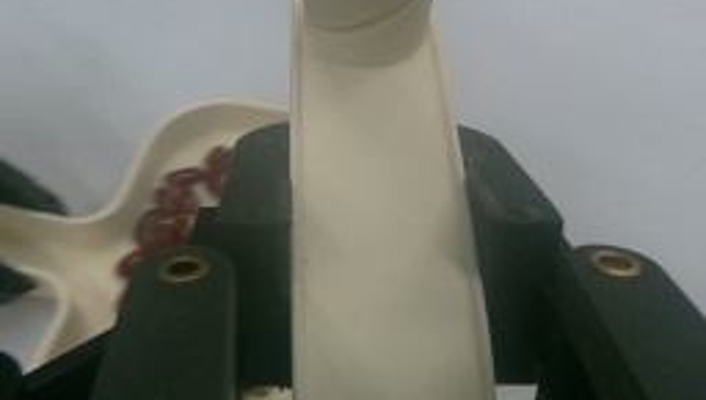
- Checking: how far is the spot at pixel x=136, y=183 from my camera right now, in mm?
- Depth: 234 millimeters.
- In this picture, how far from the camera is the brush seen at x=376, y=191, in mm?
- Around 86 millimeters.
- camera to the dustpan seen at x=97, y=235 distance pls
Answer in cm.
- 22.2 centimeters from the camera.
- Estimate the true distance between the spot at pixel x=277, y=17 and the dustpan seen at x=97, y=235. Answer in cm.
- Just about 16.9 centimeters.
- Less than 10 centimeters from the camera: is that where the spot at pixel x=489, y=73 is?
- nope
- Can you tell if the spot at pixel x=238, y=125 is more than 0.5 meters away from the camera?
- nope
